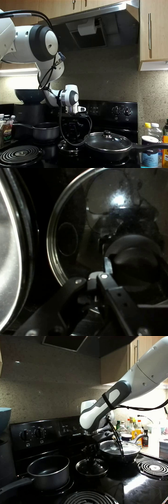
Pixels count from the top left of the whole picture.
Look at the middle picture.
Q: Would you say the lid at (137, 219) lies more than 0.08 m from where the camera is? True or false?
A: true
Q: Tell me the depth offset from point (33, 238) to point (80, 268). No need to be exact.
A: 0.08 m
Q: Tell me how far it is between point (158, 263) and point (163, 194). No need to be exact.
A: 0.07 m
